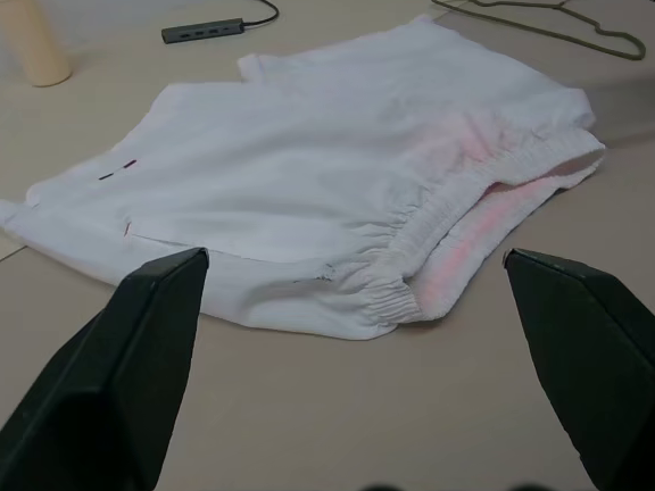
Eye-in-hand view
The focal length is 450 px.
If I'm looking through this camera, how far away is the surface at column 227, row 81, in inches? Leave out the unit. 20.4
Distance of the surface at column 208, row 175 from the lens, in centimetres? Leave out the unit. 36.9
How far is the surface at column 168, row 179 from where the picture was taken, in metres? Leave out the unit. 0.374
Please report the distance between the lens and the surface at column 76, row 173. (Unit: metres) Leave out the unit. 0.404
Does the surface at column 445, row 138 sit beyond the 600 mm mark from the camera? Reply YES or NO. NO
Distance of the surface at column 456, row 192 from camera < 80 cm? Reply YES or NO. YES
